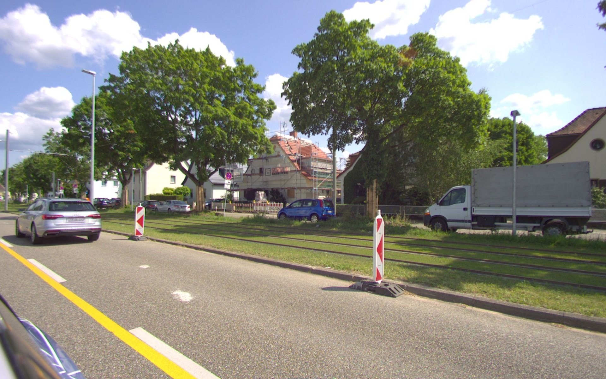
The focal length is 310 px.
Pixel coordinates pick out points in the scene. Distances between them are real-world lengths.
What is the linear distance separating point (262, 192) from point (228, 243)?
2995 centimetres

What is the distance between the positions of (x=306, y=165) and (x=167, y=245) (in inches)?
1166

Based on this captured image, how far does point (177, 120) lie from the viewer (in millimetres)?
28044

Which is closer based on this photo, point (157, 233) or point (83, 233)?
point (83, 233)

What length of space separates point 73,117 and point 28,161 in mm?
43371

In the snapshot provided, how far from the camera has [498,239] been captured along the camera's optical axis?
11.1 meters

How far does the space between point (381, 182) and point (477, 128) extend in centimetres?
497

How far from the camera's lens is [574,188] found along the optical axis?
1111cm

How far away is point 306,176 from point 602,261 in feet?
101

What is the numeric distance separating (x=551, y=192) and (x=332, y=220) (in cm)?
951

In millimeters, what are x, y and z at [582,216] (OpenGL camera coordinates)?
(9913, -954, -10989)

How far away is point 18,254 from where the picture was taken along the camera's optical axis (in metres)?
8.14

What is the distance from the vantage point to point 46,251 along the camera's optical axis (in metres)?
8.59

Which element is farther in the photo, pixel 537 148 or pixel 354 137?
pixel 537 148

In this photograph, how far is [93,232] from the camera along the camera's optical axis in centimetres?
898

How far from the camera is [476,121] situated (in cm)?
1459

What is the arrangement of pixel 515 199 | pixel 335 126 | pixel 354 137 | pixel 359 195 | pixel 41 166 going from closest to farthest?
1. pixel 515 199
2. pixel 335 126
3. pixel 354 137
4. pixel 359 195
5. pixel 41 166

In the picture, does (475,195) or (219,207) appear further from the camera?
(219,207)

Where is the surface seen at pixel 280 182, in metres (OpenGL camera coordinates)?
(-2.32, 0.79, -39.98)

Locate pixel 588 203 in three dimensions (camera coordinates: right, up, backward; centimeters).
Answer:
(1001, -49, -1085)

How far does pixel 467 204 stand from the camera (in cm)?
1342

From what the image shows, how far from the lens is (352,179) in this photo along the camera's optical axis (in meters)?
32.9

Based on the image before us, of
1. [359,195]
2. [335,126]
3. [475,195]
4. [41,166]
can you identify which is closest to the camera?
[475,195]
